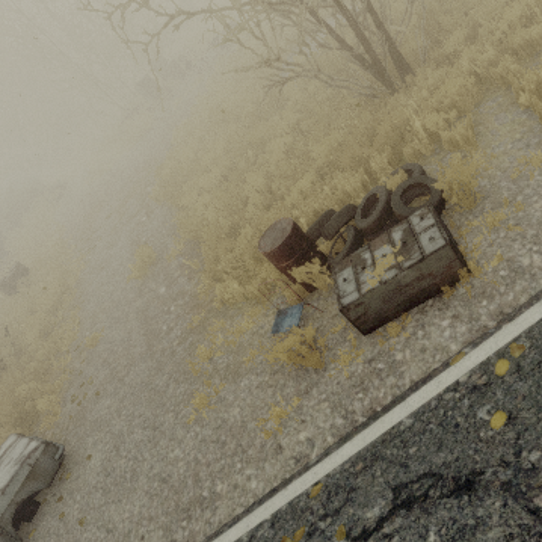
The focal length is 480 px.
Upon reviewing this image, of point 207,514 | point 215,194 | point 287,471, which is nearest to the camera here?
point 287,471

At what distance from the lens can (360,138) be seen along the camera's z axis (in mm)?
8112

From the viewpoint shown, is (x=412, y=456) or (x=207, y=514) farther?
(x=207, y=514)

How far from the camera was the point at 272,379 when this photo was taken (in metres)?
5.83

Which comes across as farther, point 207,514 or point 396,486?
point 207,514

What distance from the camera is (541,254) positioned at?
431 centimetres

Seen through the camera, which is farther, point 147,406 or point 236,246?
point 236,246

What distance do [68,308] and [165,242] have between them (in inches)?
164

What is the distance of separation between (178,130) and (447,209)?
12608 mm

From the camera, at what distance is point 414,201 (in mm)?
6197

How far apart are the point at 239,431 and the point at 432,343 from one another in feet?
8.39

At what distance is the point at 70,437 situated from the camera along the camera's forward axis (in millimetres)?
9058

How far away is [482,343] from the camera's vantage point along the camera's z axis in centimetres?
397

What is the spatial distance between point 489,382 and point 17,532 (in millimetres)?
7841

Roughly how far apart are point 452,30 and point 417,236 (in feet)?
17.0

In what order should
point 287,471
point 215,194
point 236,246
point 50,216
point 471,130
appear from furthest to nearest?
point 50,216 → point 215,194 → point 236,246 → point 471,130 → point 287,471

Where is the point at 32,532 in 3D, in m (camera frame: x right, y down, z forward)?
(-3.63, 4.04, 7.38)

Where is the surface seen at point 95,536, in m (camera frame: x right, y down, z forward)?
(-2.28, 3.51, 6.23)

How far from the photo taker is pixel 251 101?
13624 mm

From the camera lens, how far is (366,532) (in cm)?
350

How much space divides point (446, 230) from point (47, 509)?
7250mm

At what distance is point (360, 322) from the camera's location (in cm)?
508

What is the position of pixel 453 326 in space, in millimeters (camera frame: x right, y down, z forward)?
(1765, 546, 4450)
